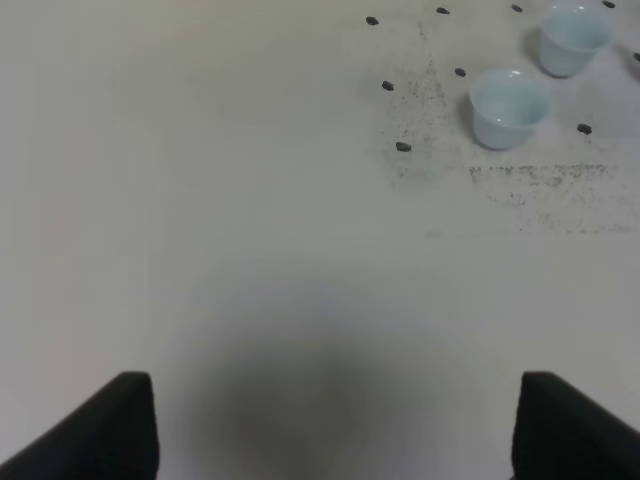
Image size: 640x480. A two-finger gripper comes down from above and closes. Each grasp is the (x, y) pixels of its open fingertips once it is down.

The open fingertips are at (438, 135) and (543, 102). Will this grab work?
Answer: Yes

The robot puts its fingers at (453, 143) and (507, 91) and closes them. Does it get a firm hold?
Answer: Yes

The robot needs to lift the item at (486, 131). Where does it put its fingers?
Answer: [[447, 108], [552, 146]]

